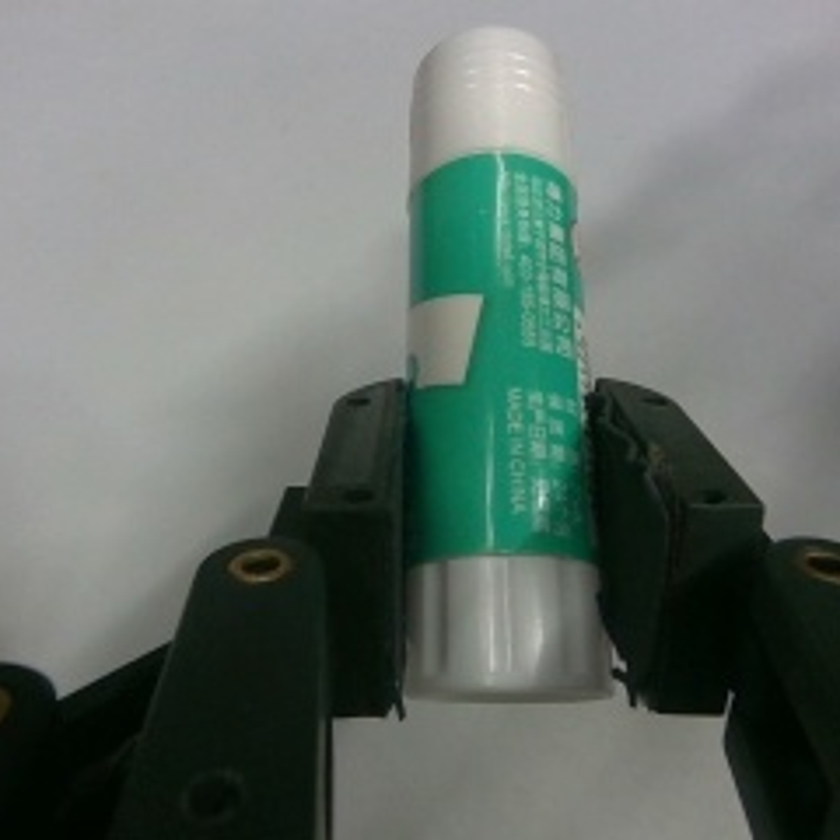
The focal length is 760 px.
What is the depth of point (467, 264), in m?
0.087
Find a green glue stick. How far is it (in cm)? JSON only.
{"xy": [505, 642], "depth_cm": 7.6}
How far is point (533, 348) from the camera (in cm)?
8.5
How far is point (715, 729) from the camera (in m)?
0.159
